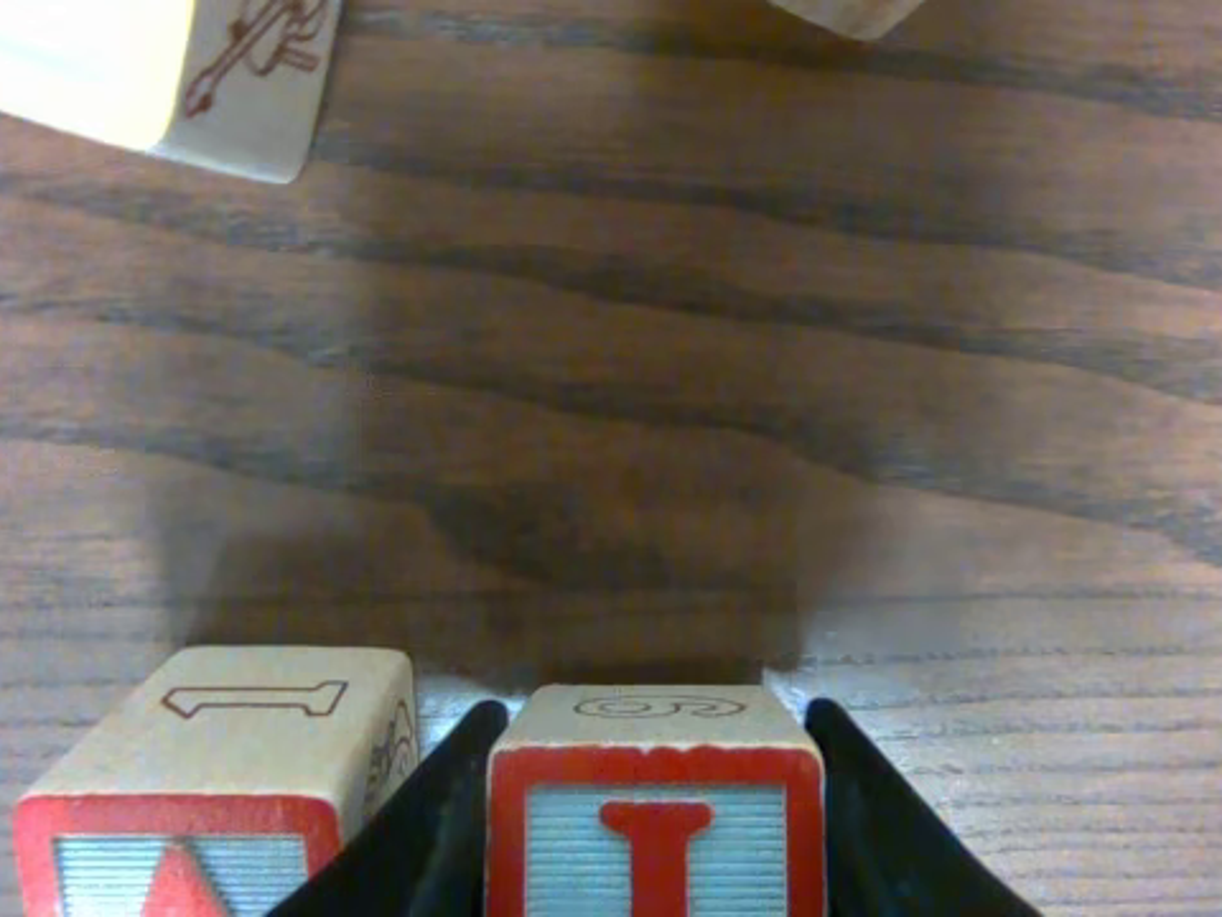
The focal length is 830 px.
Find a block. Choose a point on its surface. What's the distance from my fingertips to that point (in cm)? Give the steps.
Where the fingertips would meet: at (631, 752), depth ≈ 9.5 cm
Block: at (653, 780), depth ≈ 7.4 cm
Ahead = object depth - fingertip depth = 7.4 - 9.5 = -2.1 cm
Right of the fingertips ≈ 0.2 cm
Down from the fingertips ≈ -0.5 cm
Total distance = √(ahead² + right² + down²) = √((-2.1)² + 0.2² + (-0.5)²) = 2.2 cm
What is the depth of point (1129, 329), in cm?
9.8
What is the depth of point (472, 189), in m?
0.091
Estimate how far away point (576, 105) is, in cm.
8.9
